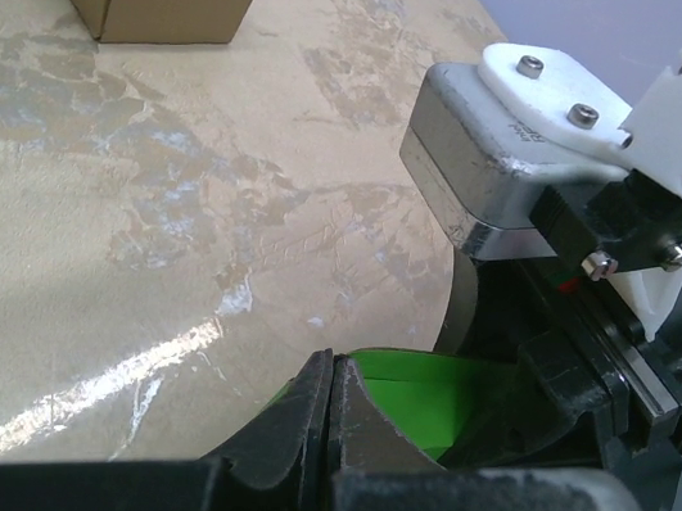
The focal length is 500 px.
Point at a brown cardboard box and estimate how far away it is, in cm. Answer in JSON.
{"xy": [141, 8], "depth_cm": 27.5}
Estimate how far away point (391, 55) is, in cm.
46.3
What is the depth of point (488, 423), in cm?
16.8
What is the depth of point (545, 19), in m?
0.661
